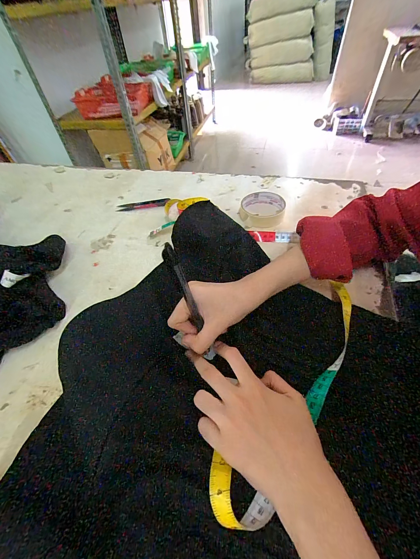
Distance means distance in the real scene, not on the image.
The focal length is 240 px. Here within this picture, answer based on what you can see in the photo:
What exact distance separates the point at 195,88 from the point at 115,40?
710 millimetres

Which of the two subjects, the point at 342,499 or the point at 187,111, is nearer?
the point at 342,499

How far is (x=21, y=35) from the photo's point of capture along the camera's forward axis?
1.23 metres

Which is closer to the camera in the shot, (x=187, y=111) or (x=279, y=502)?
(x=279, y=502)

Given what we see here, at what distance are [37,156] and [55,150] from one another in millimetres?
138

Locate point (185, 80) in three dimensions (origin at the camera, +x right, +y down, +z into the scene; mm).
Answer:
(-202, -1620, 1962)

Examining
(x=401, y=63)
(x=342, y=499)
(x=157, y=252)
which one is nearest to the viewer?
(x=342, y=499)

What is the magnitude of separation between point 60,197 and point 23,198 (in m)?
0.09

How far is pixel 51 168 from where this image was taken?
0.67m

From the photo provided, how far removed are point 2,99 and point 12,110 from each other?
0.07 metres

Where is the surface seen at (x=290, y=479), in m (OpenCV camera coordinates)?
(0.061, 0.151, 0.182)

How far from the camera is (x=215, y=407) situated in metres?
0.23

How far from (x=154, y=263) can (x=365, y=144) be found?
2.57m

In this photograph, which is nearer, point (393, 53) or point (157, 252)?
point (157, 252)

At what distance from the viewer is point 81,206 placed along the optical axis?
0.54 m

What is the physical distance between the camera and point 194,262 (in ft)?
1.20

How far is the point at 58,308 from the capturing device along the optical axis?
351mm

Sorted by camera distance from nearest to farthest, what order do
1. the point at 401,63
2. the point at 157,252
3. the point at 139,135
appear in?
the point at 157,252 < the point at 139,135 < the point at 401,63

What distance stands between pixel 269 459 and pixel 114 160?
1.70 m

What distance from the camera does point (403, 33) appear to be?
66.64 inches

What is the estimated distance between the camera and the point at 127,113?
1316 millimetres

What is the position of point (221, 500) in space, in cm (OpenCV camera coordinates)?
(0.9, 17.0, 18.4)

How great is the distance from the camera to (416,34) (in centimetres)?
168.2
